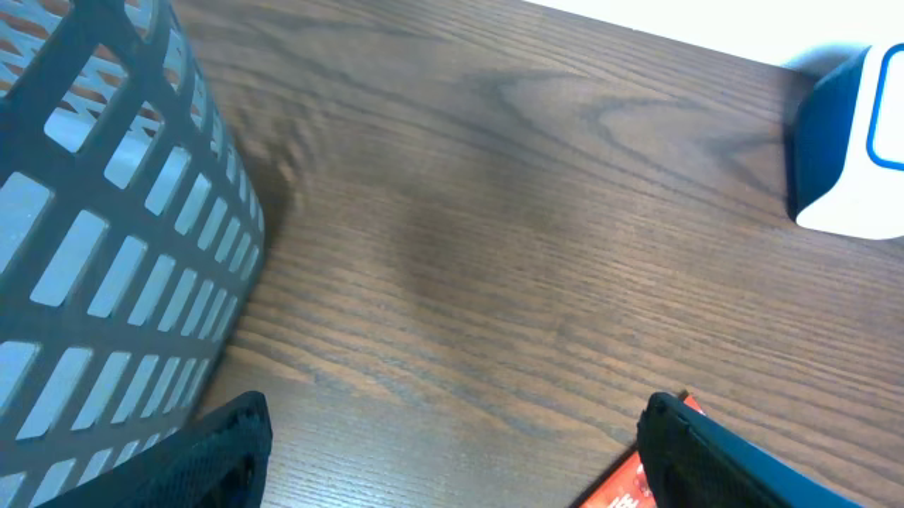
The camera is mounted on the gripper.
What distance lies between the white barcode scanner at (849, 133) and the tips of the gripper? 366 millimeters
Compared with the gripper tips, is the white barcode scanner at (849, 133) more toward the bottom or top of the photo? top
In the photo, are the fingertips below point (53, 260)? yes
